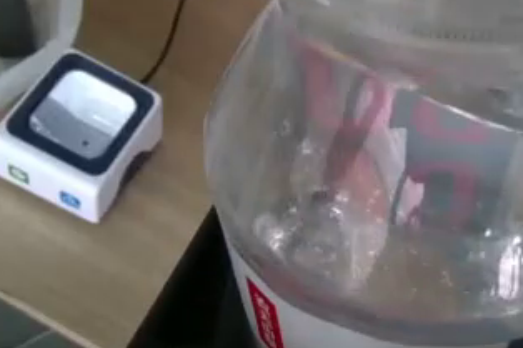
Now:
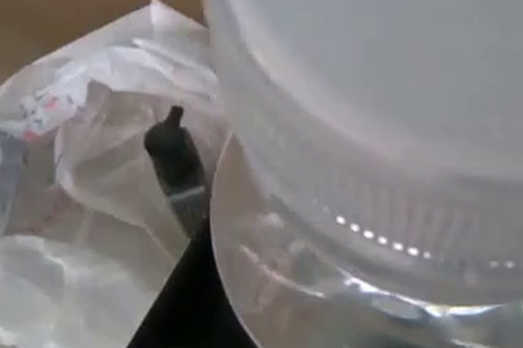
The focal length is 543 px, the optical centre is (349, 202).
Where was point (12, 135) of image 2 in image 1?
out of view
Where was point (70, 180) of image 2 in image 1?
out of view
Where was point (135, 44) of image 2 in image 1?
out of view
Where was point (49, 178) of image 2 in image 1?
out of view
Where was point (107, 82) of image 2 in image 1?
out of view
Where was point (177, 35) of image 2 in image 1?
out of view
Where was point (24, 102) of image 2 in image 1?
out of view
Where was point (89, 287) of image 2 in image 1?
out of view
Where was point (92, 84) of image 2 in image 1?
out of view
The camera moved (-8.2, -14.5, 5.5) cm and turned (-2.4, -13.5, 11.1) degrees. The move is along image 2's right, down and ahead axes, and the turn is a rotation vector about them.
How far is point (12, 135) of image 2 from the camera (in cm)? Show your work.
In image 1: out of view, so can't triangulate
Estimated depth ≈ 47.8 cm
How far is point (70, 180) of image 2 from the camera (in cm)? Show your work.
In image 1: out of view, so can't triangulate
Estimated depth ≈ 51.5 cm
